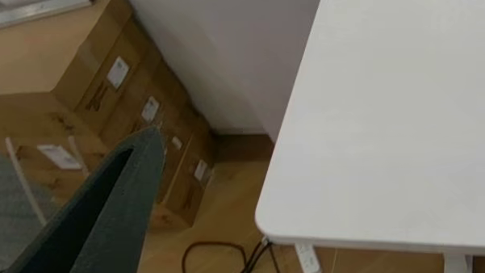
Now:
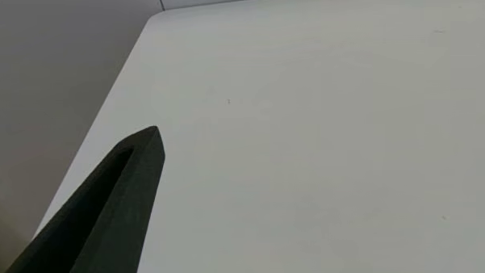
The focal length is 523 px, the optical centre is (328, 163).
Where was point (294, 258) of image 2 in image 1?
[474, 120]
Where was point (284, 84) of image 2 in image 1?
out of view
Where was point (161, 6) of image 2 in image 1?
out of view
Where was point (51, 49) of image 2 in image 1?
out of view
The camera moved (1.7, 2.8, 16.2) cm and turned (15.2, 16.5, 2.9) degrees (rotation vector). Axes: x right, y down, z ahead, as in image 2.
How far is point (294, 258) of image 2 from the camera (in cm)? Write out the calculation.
Same point in image 1: (474, 120)
Lens distortion: small
With the camera's turn undone = (474, 120) rotated by (-15.2, -16.5, -2.9) degrees = (321, 256)
Parallax in x = 321 − 294 = 27 px
Pixels from centre = 321 − 328 = -7 px
Depth = (focal length × move right − pixels from centre × move ahead) ÷ parallax = (523 × 1.7 − (-7) × 16.2) ÷ 27 = (889.1 − (-113.4)) ÷ 27 = 1002.5 ÷ 27 = 37.1 cm
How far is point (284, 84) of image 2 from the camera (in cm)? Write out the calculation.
Same point in image 1: out of view, so can't triangulate
Estimated depth ≈ 53.9 cm
